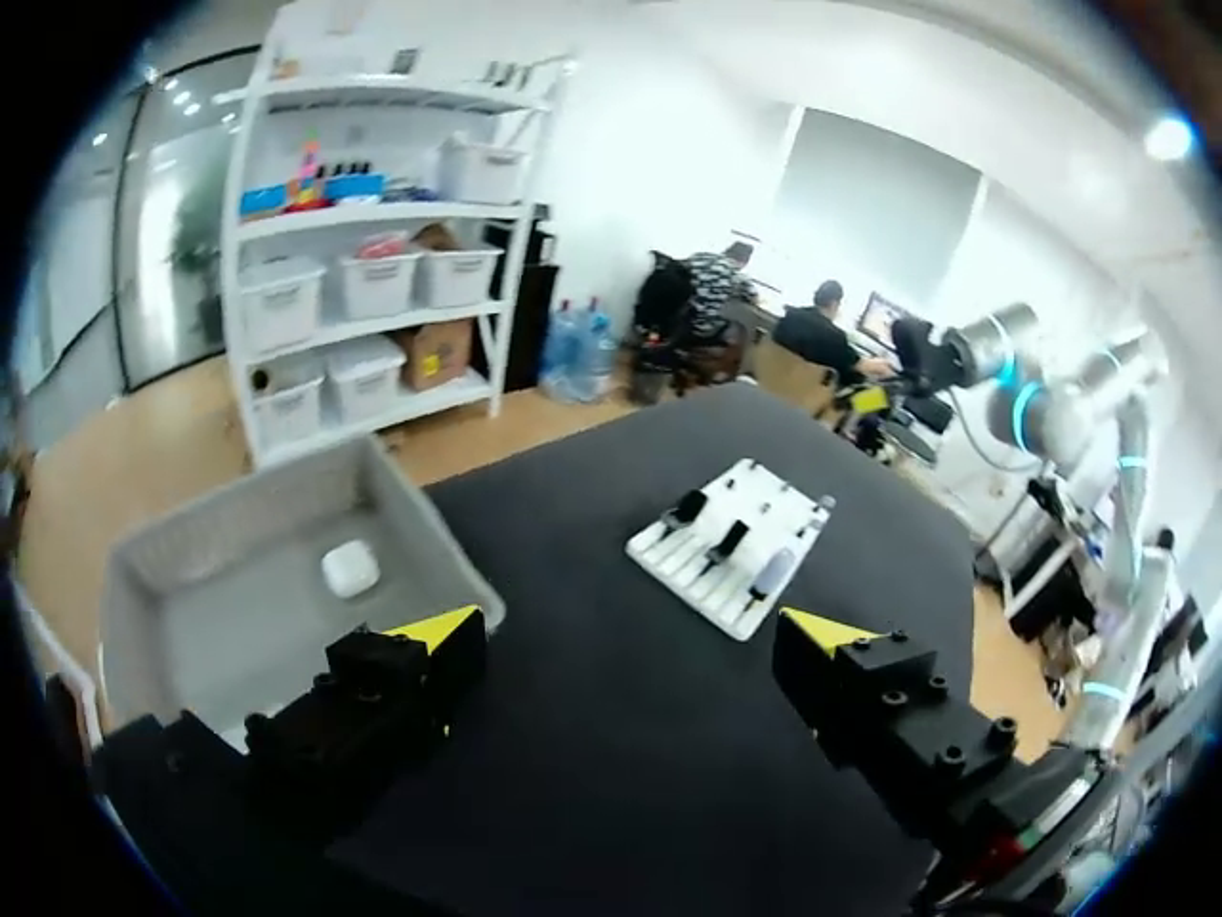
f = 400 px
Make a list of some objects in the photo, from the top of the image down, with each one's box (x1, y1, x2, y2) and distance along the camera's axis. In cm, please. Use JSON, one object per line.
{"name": "white storage bin", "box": [439, 139, 527, 204], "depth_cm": 105.1}
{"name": "white storage bin", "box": [420, 246, 502, 308], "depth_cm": 131.4}
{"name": "white storage bin", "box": [340, 252, 424, 319], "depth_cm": 106.7}
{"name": "computer monitor", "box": [857, 292, 913, 352], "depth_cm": 223.7}
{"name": "white metal shelf", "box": [241, 300, 506, 365], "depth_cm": 104.0}
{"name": "cardboard box", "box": [395, 319, 474, 392], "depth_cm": 158.1}
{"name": "white storage bin", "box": [327, 334, 407, 422], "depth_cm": 123.2}
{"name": "office chair", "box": [752, 338, 838, 418], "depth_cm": 172.7}
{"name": "white metal shelf", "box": [262, 369, 495, 464], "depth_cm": 175.7}
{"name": "white object", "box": [626, 458, 831, 642], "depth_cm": 51.8}
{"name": "black handled tool", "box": [647, 491, 708, 550], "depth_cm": 44.6}
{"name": "black handled tool", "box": [697, 520, 750, 579], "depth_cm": 42.2}
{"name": "white object", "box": [321, 539, 380, 600], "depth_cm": 27.8}
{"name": "black handled tool", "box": [739, 548, 796, 617], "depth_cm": 36.5}

